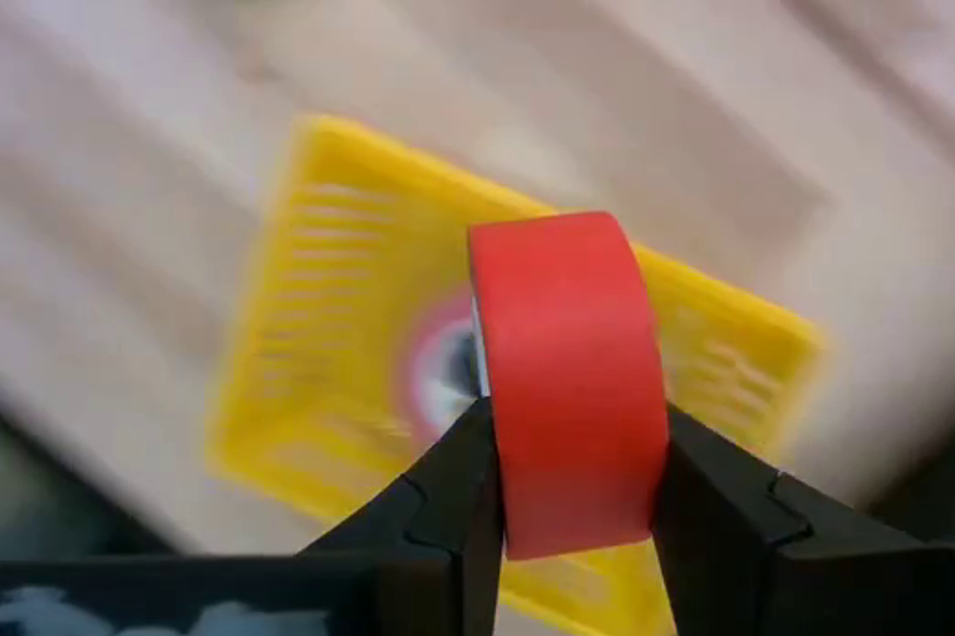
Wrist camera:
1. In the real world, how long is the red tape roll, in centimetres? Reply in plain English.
I'd put the red tape roll at 5.3 centimeters.
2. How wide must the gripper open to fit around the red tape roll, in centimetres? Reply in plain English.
I'd say 2.4 centimeters.
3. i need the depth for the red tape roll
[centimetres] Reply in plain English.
About 8.4 centimeters.
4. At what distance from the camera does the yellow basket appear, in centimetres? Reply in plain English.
Roughly 23.3 centimeters.
